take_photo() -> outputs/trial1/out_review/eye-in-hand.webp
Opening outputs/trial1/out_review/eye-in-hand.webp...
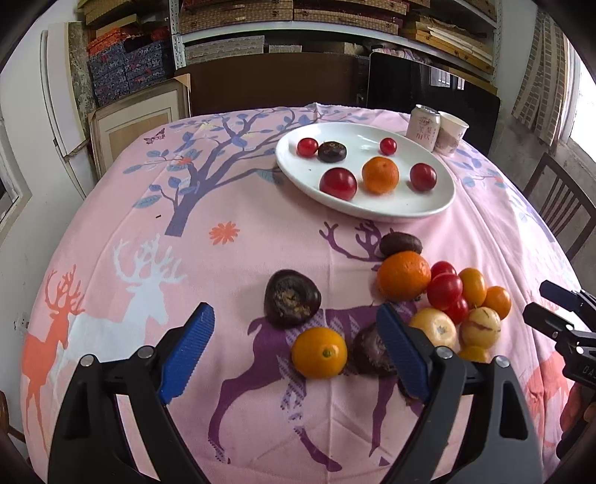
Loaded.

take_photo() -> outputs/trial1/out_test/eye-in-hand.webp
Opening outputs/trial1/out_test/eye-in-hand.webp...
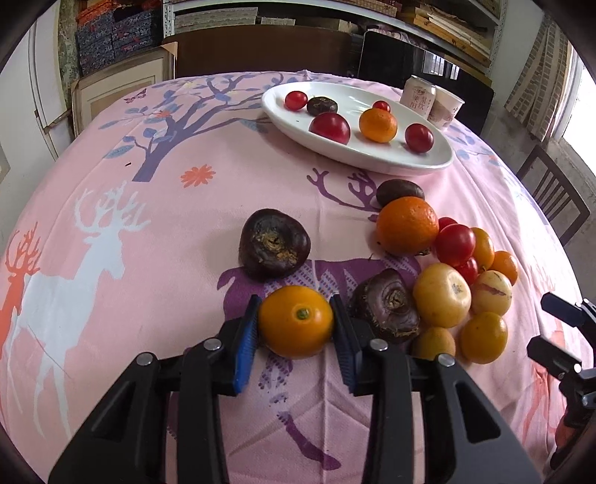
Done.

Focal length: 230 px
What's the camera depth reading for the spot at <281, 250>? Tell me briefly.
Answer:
Depth: 13.1 centimetres.
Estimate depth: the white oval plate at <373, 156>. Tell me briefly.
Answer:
The white oval plate at <373, 156> sits about 17.1 centimetres away.
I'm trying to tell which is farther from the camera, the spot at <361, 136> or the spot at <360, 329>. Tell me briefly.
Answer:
That would be the spot at <361, 136>.
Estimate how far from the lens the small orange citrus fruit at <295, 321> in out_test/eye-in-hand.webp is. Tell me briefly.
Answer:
9.0 centimetres, roughly.
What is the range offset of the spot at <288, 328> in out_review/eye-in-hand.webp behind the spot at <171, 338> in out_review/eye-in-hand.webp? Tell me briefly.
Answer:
Depth difference is 8.4 centimetres.
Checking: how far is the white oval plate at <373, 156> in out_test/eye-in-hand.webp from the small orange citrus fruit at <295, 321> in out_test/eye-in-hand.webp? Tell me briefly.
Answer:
About 14.6 centimetres.
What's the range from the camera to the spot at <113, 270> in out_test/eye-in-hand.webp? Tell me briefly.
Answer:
I'd say 12.3 centimetres.
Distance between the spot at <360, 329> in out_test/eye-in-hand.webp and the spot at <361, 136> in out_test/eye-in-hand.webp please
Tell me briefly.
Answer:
Somewhere around 24.2 centimetres.
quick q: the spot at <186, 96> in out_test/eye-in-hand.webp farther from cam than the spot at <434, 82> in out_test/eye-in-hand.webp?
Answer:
nope
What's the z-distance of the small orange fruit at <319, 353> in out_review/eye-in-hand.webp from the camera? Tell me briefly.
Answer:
That's 12.4 centimetres.
